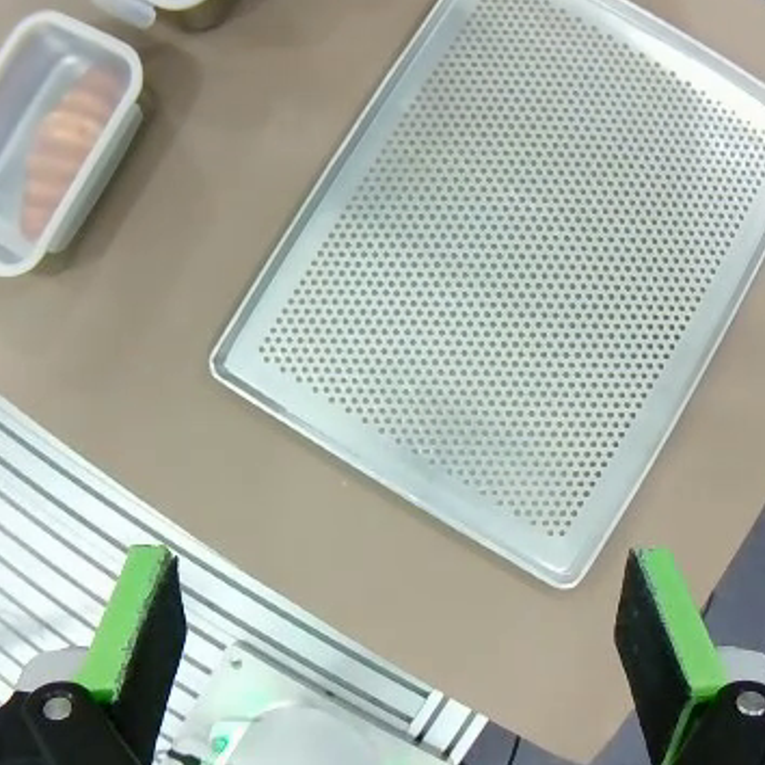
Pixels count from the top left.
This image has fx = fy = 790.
Find the true width of the perforated metal tray.
Answer:
309 millimetres
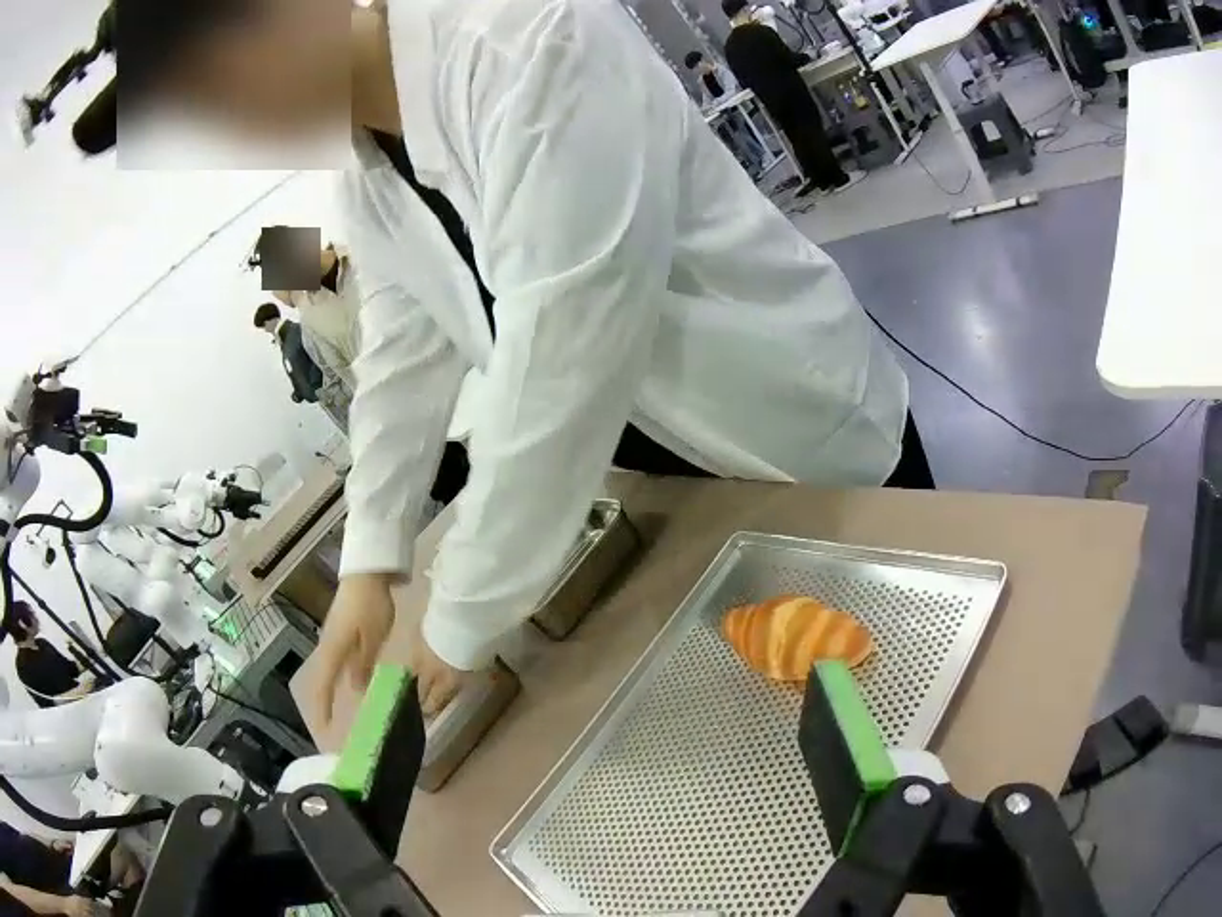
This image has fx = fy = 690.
Find the true width of the golden croissant-shaped bread.
Answer:
65 millimetres
